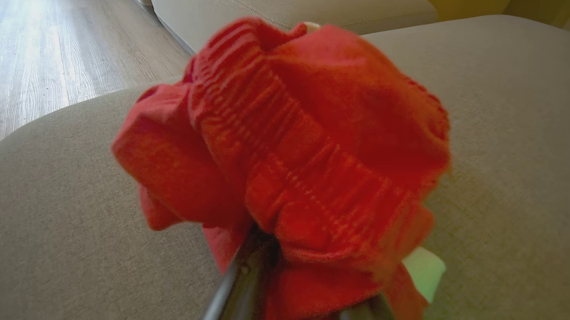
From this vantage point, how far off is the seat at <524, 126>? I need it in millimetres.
204 millimeters

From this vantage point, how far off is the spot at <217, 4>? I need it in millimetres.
600 millimeters

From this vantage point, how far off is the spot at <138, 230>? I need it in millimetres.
148 millimeters

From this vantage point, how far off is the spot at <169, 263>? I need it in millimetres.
134 millimeters

